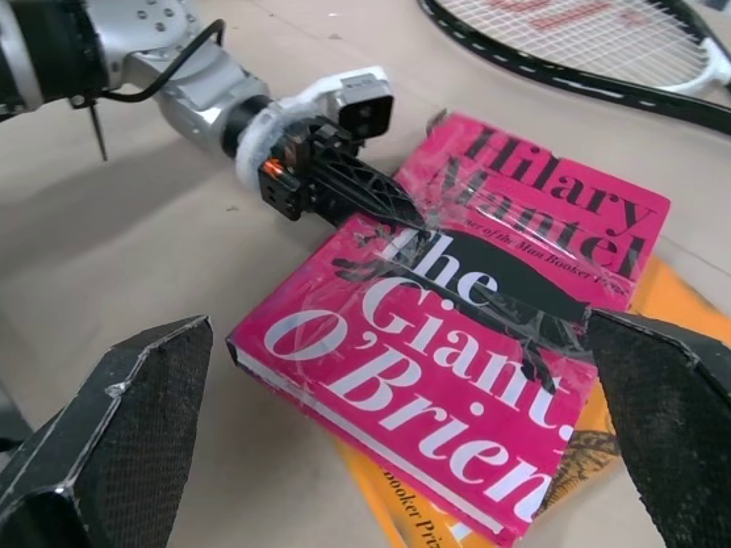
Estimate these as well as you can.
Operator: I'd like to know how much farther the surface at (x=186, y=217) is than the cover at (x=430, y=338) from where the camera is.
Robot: approx. 112 mm
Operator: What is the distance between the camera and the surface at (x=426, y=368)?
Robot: approx. 252 mm
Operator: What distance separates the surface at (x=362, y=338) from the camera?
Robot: approx. 262 mm
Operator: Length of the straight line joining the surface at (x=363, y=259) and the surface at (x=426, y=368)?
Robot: approx. 77 mm
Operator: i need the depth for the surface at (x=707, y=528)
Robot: approx. 68 mm
